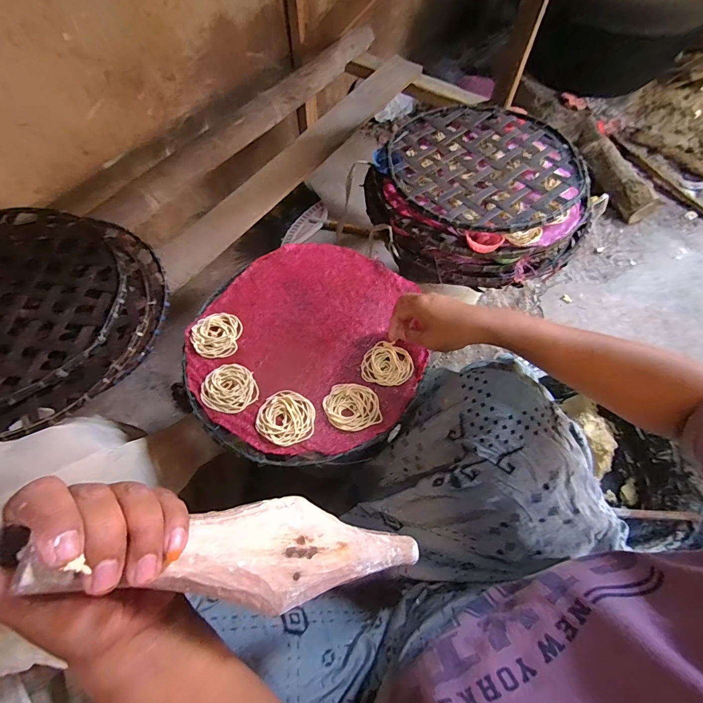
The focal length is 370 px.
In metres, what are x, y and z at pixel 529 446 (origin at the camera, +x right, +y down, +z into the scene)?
(0.195, 0.104, 0.403)

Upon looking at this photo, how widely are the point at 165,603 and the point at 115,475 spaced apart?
32.1 cm

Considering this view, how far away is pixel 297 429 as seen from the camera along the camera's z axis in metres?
0.470

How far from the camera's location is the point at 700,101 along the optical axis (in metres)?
1.282

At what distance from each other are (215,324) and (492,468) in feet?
1.386

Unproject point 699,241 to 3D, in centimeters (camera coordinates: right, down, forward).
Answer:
(107.8, -34.2, 114.2)

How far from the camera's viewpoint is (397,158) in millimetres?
724

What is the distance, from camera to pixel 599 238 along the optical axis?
1.157 metres

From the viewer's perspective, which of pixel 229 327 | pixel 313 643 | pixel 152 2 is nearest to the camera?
pixel 313 643

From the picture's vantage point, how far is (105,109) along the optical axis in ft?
2.696

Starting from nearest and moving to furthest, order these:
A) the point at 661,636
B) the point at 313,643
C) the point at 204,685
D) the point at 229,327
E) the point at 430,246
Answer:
1. the point at 661,636
2. the point at 204,685
3. the point at 313,643
4. the point at 229,327
5. the point at 430,246

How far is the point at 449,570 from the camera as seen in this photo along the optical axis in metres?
0.462

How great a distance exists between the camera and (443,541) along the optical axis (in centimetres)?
48.9

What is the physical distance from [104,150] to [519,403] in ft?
3.367

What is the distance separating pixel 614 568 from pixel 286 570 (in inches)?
9.65

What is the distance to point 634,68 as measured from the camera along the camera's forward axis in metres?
1.165

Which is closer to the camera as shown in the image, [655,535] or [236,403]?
[236,403]

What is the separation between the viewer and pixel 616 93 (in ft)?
4.258

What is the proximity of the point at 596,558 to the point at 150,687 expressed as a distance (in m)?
0.328

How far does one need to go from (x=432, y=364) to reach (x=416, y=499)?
53.1 centimetres

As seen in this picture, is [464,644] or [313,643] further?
[313,643]

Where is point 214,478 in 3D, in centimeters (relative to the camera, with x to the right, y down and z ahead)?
(-26.2, 24.3, 70.3)

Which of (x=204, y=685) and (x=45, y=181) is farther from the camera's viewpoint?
(x=45, y=181)
